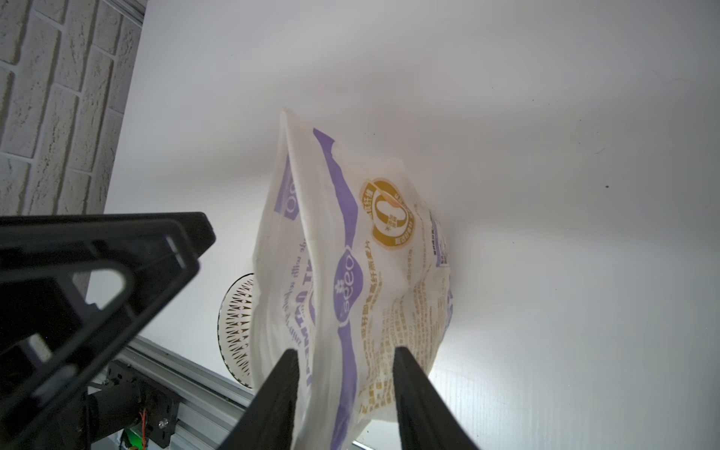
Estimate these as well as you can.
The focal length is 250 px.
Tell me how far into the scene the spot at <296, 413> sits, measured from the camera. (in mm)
93 mm.

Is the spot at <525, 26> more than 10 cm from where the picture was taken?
Yes.

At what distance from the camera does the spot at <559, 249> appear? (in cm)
22.5 cm.

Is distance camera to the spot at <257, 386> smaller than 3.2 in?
No.

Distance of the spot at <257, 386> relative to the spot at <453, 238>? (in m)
0.215 m.

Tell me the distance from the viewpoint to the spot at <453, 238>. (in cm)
26.4 cm.

